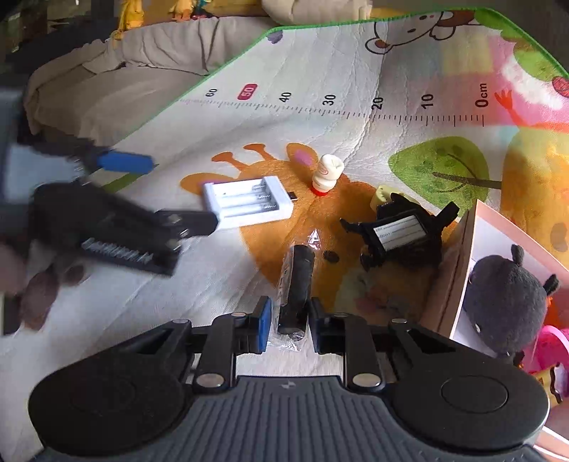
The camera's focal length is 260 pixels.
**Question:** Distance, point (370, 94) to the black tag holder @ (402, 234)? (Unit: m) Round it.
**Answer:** 0.36

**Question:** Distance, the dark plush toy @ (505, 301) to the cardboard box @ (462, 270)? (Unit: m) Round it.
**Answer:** 0.06

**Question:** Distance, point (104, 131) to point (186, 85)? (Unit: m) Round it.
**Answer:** 0.40

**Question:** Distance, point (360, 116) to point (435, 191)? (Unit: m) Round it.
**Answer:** 0.21

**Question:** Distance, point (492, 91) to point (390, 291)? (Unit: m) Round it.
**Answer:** 0.36

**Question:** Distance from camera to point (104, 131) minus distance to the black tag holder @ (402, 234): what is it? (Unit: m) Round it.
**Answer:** 0.44

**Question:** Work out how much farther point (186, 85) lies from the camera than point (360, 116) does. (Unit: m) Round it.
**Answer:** 0.45

